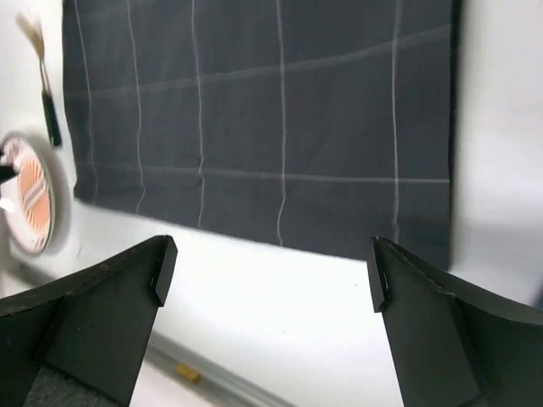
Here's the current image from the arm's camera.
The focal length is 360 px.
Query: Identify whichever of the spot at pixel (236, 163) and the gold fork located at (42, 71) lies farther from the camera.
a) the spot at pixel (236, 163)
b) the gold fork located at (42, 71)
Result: b) the gold fork located at (42, 71)
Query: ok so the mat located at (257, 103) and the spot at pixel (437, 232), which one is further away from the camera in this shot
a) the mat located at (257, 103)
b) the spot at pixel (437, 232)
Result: a) the mat located at (257, 103)
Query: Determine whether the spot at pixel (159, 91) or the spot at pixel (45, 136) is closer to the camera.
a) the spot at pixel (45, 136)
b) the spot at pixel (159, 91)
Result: b) the spot at pixel (159, 91)
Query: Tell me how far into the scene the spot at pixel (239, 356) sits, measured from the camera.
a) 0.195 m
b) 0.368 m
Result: b) 0.368 m
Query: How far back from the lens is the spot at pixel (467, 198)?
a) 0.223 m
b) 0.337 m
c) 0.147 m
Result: a) 0.223 m
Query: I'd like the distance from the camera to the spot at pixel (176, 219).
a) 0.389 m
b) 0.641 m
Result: a) 0.389 m
